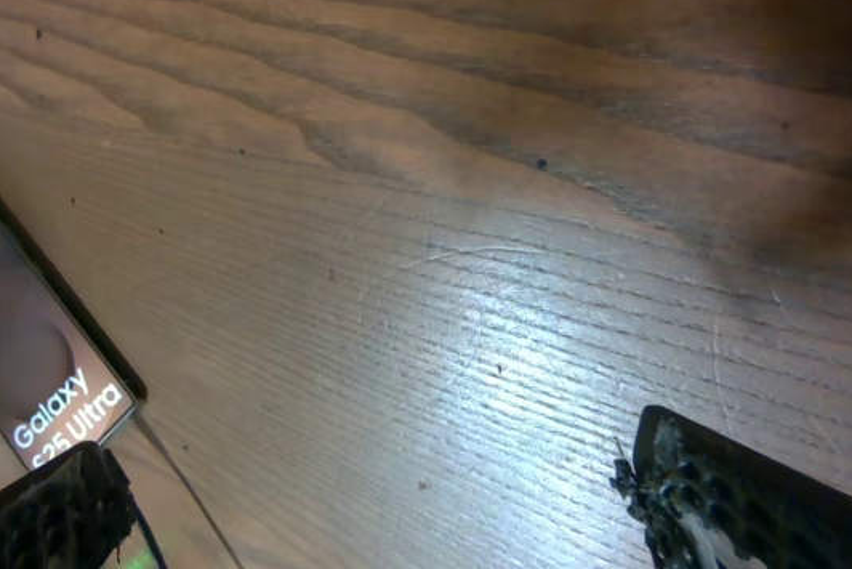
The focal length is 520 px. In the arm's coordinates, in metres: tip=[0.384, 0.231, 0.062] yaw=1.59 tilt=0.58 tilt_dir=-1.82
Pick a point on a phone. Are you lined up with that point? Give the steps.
Phone: at (7, 319)
Spot straight below the gripper: (483, 341)
Offset right in the picture ~ -0.273 m
Offset up in the picture ~ -0.048 m, after correcting for the viewing angle (in raw pixels, the point is above the landing spot)
Picture right, in the arm's axes = (cos(yaw), sin(yaw)) = (cos(1.59), sin(1.59)) = (-0.019, 1.000)
Picture up, in the arm's axes = (-sin(yaw), cos(yaw)) = (-1.000, -0.019)
Move = offset right * picture right + offset up * picture up = -0.273 * (-0.019, 1.000) + (-0.048) * (-1.000, -0.019) = (0.053, -0.272) m
New position = tip + move = (0.384, 0.231) + (0.053, -0.272) = (0.437, -0.041) m
Length of the move = sqrt(0.053**2 + (-0.272)**2) = 0.277 m
Lined up (within 0.02 m)? 0.277 >= 0.02, so no
